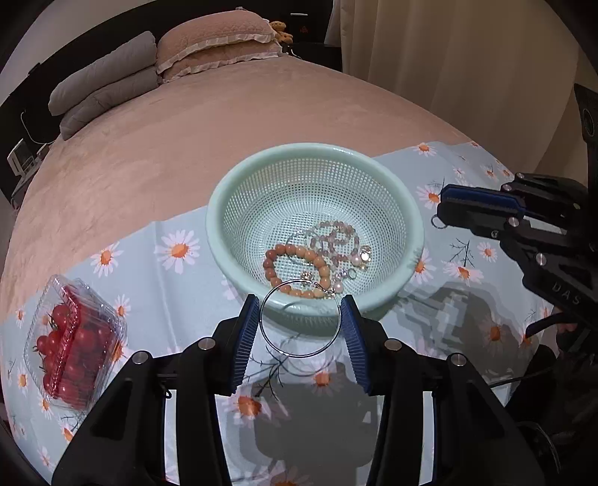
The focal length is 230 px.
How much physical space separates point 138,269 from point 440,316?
37.1 cm

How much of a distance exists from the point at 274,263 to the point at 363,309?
129 millimetres

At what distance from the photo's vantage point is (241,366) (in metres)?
0.080

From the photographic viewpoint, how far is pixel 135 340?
196 mm

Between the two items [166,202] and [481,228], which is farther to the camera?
[166,202]

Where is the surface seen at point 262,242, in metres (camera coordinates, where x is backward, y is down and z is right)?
(-0.277, -0.002, -0.043)

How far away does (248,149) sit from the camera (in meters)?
0.383

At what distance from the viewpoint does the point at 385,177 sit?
24.5 cm

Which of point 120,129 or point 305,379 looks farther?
point 120,129

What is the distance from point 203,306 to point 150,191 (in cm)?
23.2

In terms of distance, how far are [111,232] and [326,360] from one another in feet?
1.155

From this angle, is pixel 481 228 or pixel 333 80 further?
pixel 333 80

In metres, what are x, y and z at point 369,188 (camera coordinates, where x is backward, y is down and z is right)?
(-0.272, -0.068, 0.089)

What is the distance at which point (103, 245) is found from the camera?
25.8 centimetres

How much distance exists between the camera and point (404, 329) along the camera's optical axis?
0.721 ft

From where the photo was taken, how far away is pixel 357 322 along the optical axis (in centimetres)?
9.6

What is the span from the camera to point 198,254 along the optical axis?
25.8 cm

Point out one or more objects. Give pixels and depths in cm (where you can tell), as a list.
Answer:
- mint green basket (224, 209): 21.8 cm
- cloth (175, 284): 23.3 cm
- bead bracelet (295, 252)
- large silver hoop earring (267, 333)
